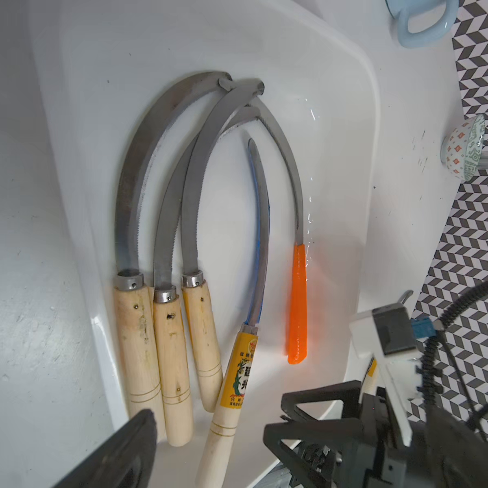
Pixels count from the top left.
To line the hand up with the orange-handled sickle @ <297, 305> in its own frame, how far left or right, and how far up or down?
27 mm right, 112 mm down
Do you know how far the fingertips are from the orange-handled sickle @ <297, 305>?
245 mm
